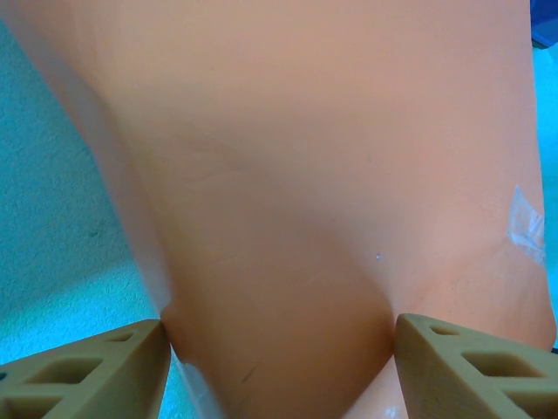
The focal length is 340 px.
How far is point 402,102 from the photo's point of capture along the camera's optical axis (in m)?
0.093

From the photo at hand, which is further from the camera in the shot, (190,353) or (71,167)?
(71,167)

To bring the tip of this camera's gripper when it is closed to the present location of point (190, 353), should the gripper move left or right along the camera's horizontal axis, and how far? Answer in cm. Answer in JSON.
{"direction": "left", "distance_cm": 2.1}

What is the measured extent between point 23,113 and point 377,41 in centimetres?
10.6

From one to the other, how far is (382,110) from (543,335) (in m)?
0.123

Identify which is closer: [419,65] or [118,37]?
[118,37]

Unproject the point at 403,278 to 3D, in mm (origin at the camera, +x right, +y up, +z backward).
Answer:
(35, -19, -92)

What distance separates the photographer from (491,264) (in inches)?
4.52

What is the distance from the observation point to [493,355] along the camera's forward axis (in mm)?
71

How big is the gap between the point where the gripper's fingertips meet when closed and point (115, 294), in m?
0.063

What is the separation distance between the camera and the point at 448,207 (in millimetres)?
101

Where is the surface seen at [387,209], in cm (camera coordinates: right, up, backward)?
(2.9, 0.0, -8.9)

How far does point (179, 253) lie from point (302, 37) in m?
0.059

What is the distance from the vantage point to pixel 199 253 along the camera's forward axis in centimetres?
7.2

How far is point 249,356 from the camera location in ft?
0.247

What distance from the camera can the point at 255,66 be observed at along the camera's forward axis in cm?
7.8

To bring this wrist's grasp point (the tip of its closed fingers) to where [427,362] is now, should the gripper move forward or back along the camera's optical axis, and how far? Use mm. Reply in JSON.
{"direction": "back", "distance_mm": 20}

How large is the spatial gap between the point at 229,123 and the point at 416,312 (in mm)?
73

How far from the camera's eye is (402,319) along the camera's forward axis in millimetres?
87

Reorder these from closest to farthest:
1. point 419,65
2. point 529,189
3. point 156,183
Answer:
point 156,183 < point 419,65 < point 529,189

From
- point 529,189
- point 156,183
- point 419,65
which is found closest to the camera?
point 156,183

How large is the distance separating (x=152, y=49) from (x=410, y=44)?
0.229 ft

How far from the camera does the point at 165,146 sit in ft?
0.234

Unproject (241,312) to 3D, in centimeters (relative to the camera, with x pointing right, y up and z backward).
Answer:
(-0.7, -2.3, -7.4)

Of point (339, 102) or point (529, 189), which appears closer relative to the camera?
point (339, 102)

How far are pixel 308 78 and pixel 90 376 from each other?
0.078 meters

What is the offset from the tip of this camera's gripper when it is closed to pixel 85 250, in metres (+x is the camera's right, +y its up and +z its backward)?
(-0.065, 0.020, -0.020)
